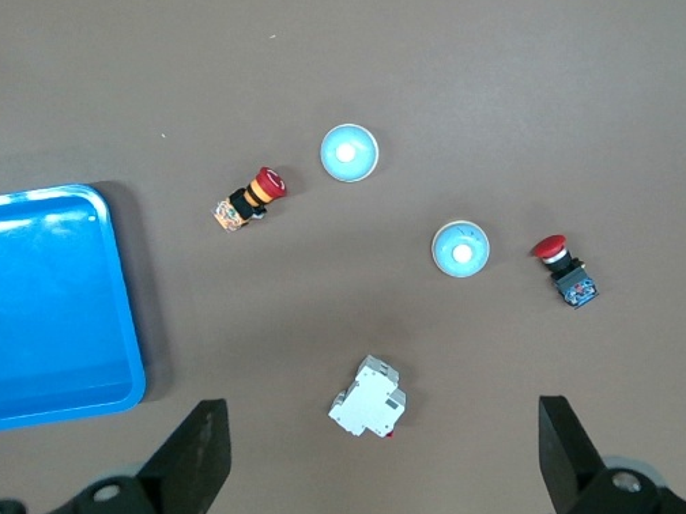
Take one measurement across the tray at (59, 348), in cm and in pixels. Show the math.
Physical size: about 26.2 cm
Edges: (31, 190), (65, 419)
Apparent size = sqrt((65 - 31)^2 + (419 - 190)^2) = 232 px
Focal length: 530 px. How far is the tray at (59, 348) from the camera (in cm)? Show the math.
Distance = focal length * physical size / apparent size = 530 * 26.2 / 232 = 59.9 cm
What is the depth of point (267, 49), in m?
0.578
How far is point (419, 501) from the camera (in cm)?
63.2
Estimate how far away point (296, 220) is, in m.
0.598
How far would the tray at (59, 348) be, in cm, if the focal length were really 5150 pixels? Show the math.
Distance = focal length * physical size / apparent size = 5150 * 26.2 / 232 = 581.6 cm
